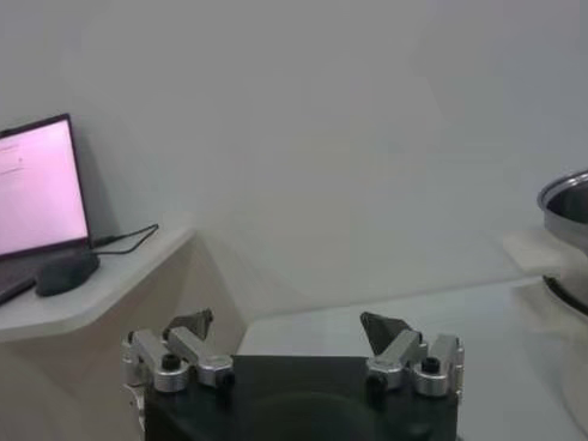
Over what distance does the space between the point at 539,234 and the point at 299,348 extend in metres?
0.390

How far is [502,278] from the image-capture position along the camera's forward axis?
0.679 meters

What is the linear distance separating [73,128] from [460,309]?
0.745 meters

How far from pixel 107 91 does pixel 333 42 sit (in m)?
0.406

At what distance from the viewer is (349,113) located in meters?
0.649

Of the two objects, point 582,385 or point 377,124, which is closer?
point 582,385

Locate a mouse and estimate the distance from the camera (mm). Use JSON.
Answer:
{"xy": [67, 275], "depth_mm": 499}

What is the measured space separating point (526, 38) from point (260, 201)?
47.8 centimetres

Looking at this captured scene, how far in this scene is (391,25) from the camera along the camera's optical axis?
611 mm

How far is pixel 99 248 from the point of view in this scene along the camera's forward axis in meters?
0.687

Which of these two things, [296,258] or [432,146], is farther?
[296,258]

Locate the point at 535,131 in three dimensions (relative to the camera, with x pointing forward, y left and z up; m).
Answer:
(0.623, -0.372, 0.137)

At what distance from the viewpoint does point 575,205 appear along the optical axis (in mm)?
422

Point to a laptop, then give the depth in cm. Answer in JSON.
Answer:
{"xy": [4, 197], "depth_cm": 71.8}

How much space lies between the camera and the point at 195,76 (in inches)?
26.17

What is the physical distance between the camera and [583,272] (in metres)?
0.307

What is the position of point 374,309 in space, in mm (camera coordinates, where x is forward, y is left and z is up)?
(683, -137, -153)

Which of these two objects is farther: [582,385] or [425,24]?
[425,24]

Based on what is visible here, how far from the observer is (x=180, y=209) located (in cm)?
72.5
